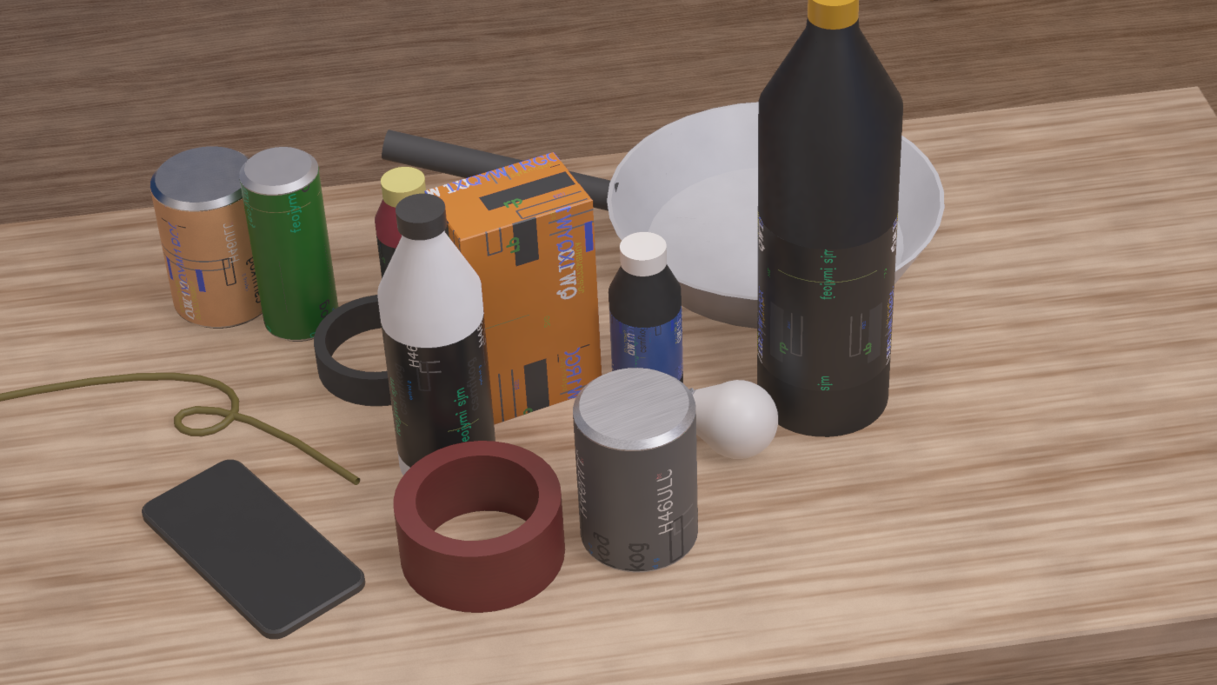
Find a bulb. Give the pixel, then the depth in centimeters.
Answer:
(735,418), 148.8 centimeters

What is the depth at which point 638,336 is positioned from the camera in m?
1.522

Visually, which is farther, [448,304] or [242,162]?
[242,162]

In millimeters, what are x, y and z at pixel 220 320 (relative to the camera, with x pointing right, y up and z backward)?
(-272, 16, -1636)

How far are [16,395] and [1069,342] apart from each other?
2.364 ft

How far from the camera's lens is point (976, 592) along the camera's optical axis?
1.422 metres

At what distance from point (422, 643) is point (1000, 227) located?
562 mm

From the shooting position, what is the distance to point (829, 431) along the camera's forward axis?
153.2cm

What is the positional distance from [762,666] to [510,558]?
0.163 m

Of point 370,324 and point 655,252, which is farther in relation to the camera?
point 370,324

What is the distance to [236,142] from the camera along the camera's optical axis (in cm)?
293.1

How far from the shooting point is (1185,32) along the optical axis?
304.4cm

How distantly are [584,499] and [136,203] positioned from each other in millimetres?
1542

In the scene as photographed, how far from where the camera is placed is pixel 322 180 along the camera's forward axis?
112.65 inches

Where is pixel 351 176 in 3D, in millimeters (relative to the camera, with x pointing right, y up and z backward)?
(-315, 204, -2866)

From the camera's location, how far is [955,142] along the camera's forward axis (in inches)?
70.38

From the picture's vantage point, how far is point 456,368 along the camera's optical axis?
1.445m
